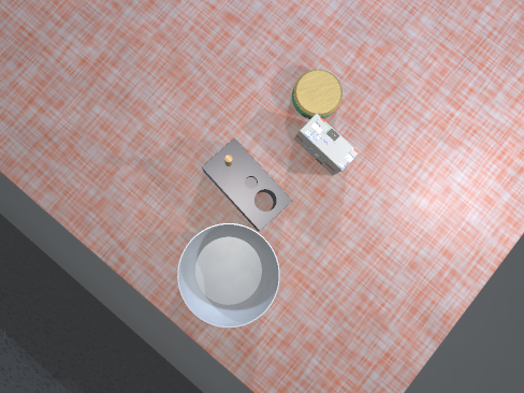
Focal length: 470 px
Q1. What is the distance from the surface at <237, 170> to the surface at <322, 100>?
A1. 20 centimeters.

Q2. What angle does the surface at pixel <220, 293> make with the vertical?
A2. 90°.

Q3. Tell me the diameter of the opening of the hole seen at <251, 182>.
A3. 2 centimeters.

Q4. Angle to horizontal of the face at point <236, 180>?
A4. 0°.

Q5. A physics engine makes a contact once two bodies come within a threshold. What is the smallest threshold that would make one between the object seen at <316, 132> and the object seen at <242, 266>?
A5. 17 centimeters.

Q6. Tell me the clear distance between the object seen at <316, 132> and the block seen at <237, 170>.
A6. 9 centimeters.

